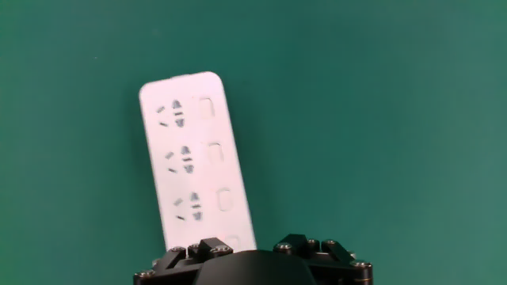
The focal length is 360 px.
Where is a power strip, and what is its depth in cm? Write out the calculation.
Position in the image: (203, 204)
Edges: (153, 173), (238, 158)
Span in the image = √((238 - 153)² + (173 - 158)²) = 86 px
Physical span ≈ 7.4 cm
Distance = focal length · physical span / span in the image = 360 · 7.4 / 86 = 31.0 cm
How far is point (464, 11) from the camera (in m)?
0.361
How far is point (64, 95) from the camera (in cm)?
34.4
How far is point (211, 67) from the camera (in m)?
0.350
